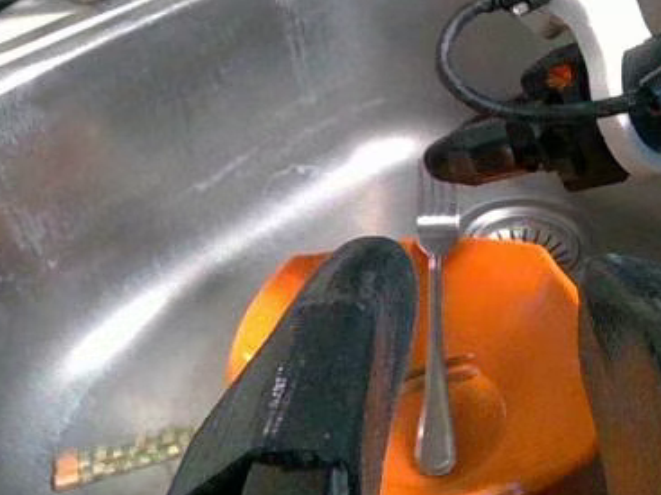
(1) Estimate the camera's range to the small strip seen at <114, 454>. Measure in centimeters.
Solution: around 32.4 centimeters
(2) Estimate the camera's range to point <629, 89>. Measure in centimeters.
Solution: around 26.4 centimeters
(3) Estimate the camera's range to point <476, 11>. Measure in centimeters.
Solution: around 27.0 centimeters
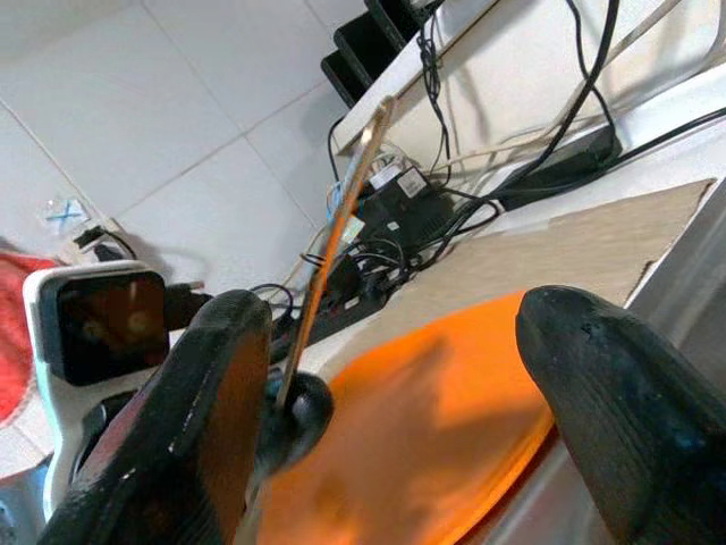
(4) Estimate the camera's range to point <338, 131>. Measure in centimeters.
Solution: around 86.8 centimeters
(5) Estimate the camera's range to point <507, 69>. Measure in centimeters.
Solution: around 53.0 centimeters
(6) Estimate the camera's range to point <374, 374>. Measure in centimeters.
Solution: around 38.0 centimeters
